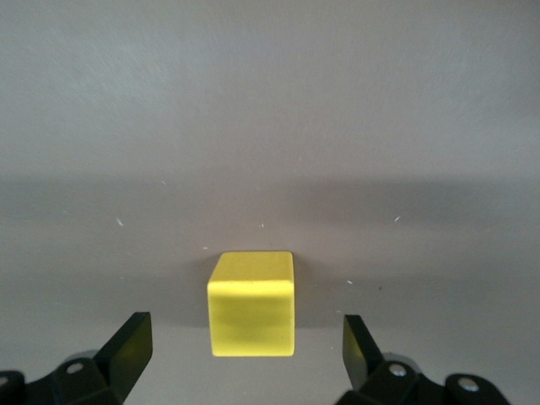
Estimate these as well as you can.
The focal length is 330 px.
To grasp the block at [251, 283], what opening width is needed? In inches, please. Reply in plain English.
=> I'd put it at 1.9 in.
